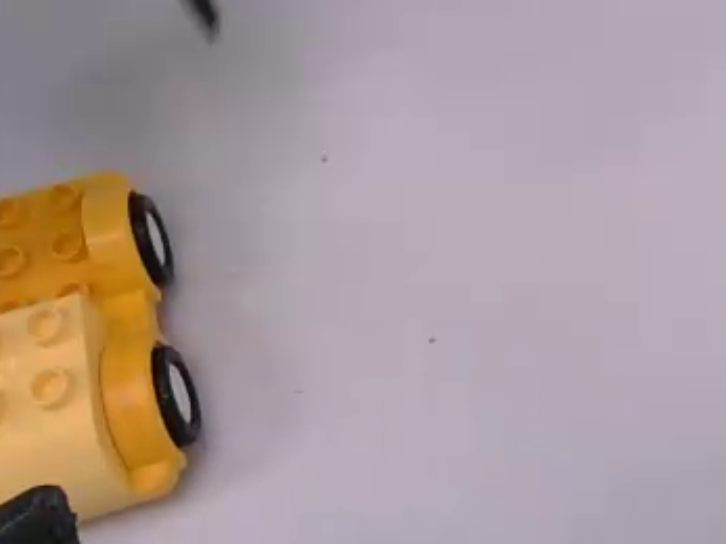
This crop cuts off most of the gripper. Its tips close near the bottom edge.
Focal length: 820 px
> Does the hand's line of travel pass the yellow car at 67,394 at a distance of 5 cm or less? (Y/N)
N.
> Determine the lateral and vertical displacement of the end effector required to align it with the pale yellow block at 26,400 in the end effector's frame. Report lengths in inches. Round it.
Left: 4 in; down: 2 in.
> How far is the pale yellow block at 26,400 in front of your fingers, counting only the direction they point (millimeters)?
82 mm.
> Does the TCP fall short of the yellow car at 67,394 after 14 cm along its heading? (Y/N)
N.
